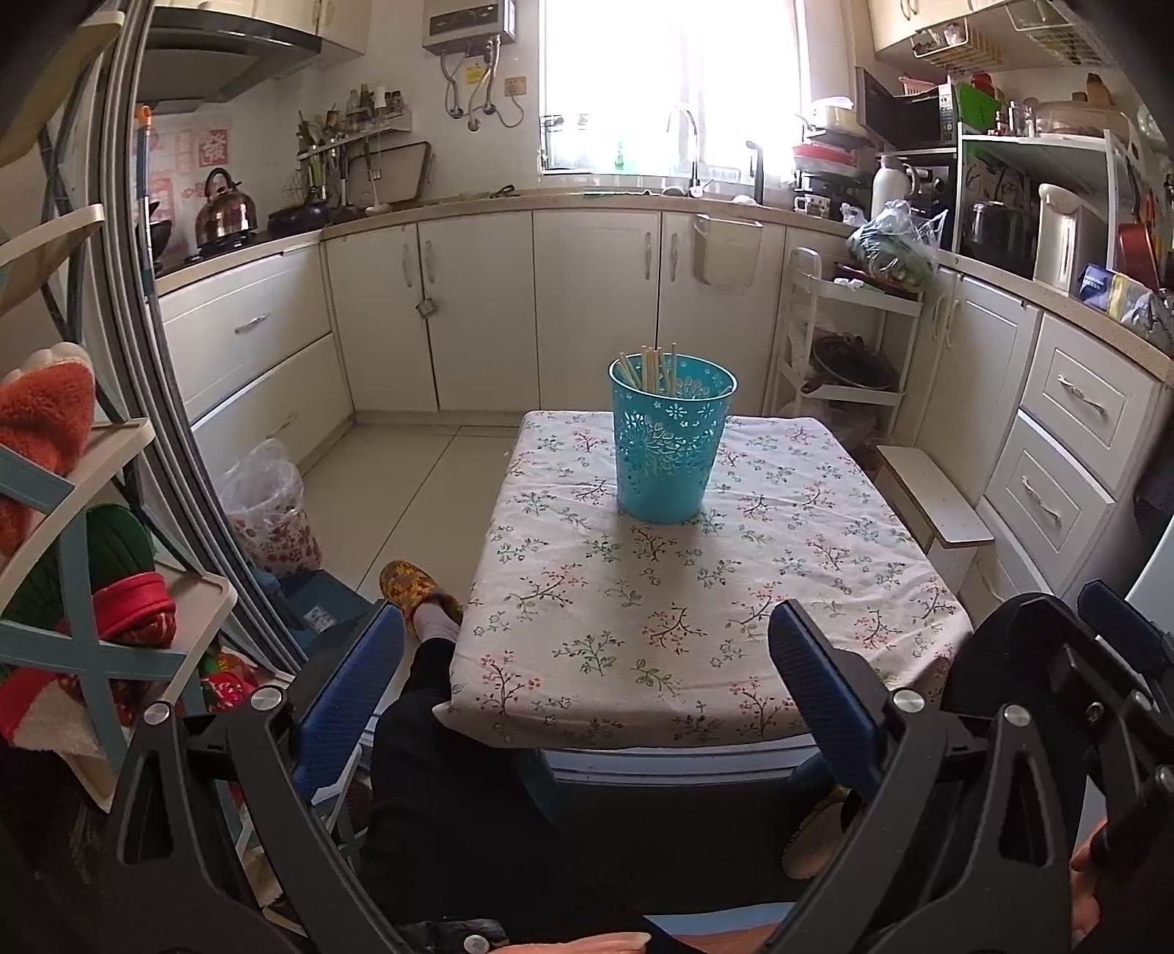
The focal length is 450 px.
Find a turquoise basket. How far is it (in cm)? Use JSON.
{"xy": [672, 441], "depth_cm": 43.6}
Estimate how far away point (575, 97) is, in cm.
135.8
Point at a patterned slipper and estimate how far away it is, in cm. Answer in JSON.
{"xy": [415, 588], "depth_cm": 82.2}
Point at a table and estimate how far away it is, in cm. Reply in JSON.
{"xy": [844, 588], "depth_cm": 40.3}
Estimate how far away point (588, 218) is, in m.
1.15
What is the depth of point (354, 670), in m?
0.08
